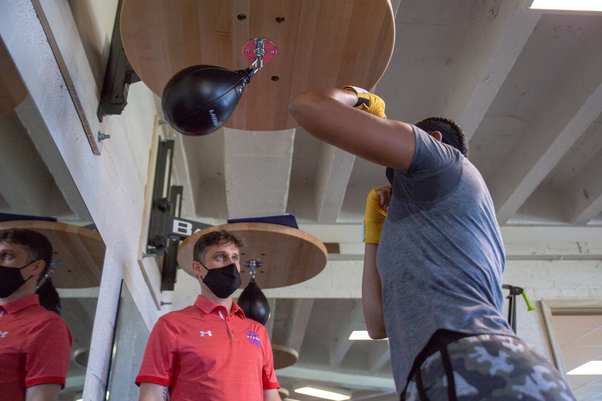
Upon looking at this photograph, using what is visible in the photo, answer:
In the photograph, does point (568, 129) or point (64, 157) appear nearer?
point (64, 157)

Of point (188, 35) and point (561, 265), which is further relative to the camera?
point (561, 265)

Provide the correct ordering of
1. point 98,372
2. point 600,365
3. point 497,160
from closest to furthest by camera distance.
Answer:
point 98,372 < point 497,160 < point 600,365

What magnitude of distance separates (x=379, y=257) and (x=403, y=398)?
0.27 metres

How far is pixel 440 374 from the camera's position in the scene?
797 mm

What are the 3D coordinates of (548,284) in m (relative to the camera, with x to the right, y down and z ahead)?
(2.11, 0.72, 4.68)

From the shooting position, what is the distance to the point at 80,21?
172cm

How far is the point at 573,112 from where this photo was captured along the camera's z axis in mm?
3348

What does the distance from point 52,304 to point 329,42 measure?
99cm

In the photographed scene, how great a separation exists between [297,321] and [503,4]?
10.5ft

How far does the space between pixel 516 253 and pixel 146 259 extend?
327cm

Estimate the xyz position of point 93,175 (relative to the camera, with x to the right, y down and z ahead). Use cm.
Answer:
(-69, -8, 182)

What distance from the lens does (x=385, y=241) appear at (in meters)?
1.03

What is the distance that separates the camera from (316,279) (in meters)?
4.56

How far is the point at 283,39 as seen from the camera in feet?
5.07

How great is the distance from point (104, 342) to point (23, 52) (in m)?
1.15

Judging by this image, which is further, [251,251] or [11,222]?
[251,251]

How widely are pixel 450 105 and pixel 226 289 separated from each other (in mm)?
2082

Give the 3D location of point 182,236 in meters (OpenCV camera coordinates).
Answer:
(-0.65, 0.20, 3.05)

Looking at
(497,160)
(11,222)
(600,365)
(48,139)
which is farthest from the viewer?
(600,365)

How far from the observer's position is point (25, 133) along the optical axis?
3.93 ft

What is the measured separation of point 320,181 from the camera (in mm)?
4421

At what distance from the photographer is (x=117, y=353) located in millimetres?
2172
